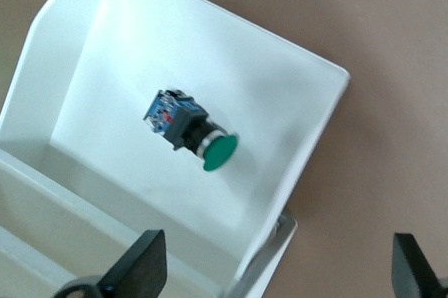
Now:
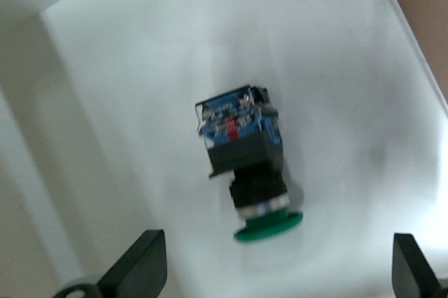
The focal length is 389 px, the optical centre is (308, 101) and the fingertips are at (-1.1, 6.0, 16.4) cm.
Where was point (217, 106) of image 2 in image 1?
[153, 112]
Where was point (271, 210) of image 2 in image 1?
[212, 139]
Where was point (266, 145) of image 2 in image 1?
[187, 112]
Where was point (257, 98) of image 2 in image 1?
[171, 94]
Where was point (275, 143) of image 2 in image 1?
[194, 109]
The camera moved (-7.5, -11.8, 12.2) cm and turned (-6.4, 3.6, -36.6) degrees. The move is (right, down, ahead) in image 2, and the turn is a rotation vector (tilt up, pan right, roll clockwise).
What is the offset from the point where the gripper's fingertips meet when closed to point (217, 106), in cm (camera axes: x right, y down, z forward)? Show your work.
In image 1: (153, 112)
Lens distortion: small
Without the rotation = (153, 112) rotated by (6.4, -3.6, 36.6) degrees = (162, -36)
Shift in y = -36 - 106 = -142 px
Pixels from centre = -36 - 101 = -137 px
Depth = (focal length * move down - pixels from centre * move ahead) / shift = (389 * (-11.8) - (-137) * 12.2) / (-142) = (-4590.2 - (-1671.4)) / (-142) = -2918.8 / (-142) = 20.6 cm
Right of the camera = (x - centre x) * depth / focal length = (217 - 308) * 20.6 / 389 = -4.8 cm
Down from the camera = (y - centre y) * depth / focal length = (106 - 101) * 20.6 / 389 = 0.3 cm
Offset = (right, down, depth) - fingertips = (-4.8, 0.3, 20.6) - (-1.1, 6.0, 16.4) = (-3.7, -5.7, 4.2) cm
Between the fingers? no
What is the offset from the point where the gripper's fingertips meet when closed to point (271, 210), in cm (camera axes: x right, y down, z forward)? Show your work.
In image 1: (212, 139)
Lens distortion: small
Without the rotation = (212, 139) rotated by (6.4, -3.6, 36.6) degrees = (196, 25)
Shift in y = 25 - 210 = -185 px
Pixels from centre = 25 - 101 = -76 px
Depth = (focal length * move down - pixels from centre * move ahead) / shift = (389 * (-11.8) - (-76) * 12.2) / (-185) = (-4590.2 - (-927.2)) / (-185) = -3663 / (-185) = 19.8 cm
Right of the camera = (x - centre x) * depth / focal length = (271 - 308) * 19.8 / 389 = -1.9 cm
Down from the camera = (y - centre y) * depth / focal length = (210 - 101) * 19.8 / 389 = 5.5 cm
Offset = (right, down, depth) - fingertips = (-1.9, 5.5, 19.8) - (-1.1, 6.0, 16.4) = (-0.8, -0.5, 3.4) cm
Between the fingers? no
